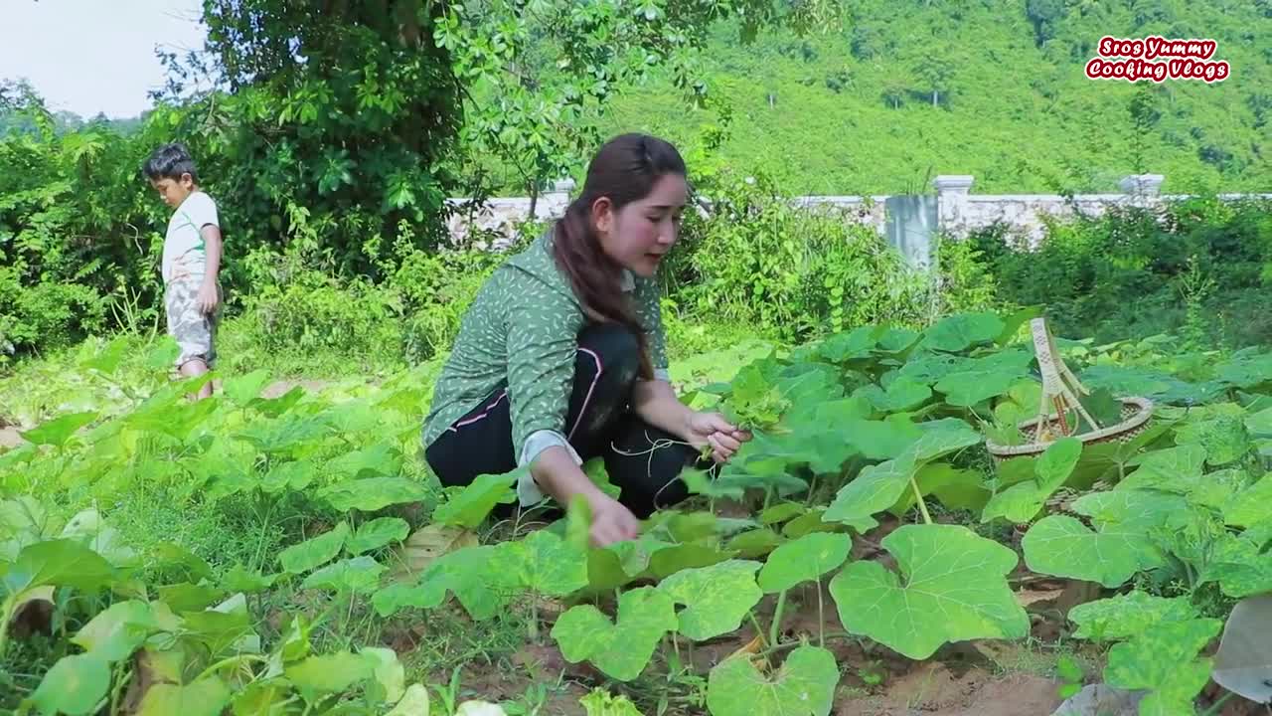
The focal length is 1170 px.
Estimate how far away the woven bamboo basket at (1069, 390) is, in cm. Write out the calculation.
Edges: (986, 446), (1154, 404)
Real size ≈ 35.9 cm
Size in the image = √((1154 − 986)² + (446 − 404)²) = 173 px
Distance from the camera = focal length × real size ÷ size in the image = 1170 × 35.9 ÷ 173 = 242.8 cm
